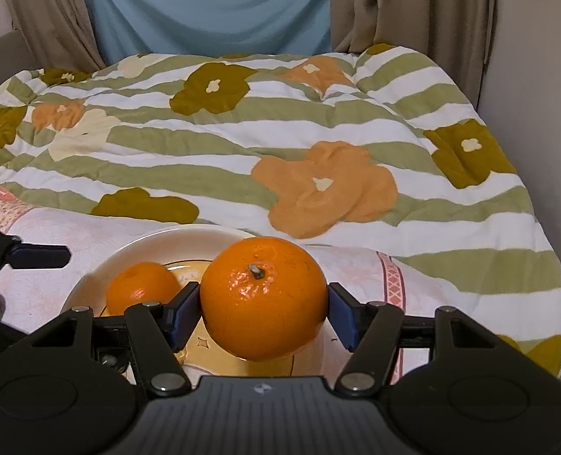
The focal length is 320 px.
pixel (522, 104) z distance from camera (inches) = 29.8
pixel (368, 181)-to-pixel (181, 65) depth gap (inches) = 14.0
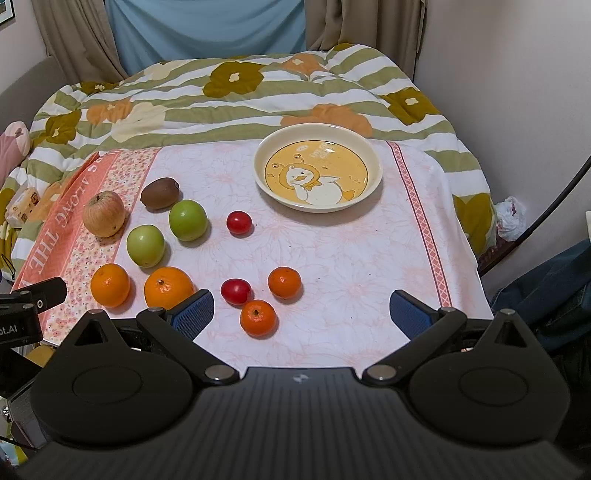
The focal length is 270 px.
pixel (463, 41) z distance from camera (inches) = 32.1
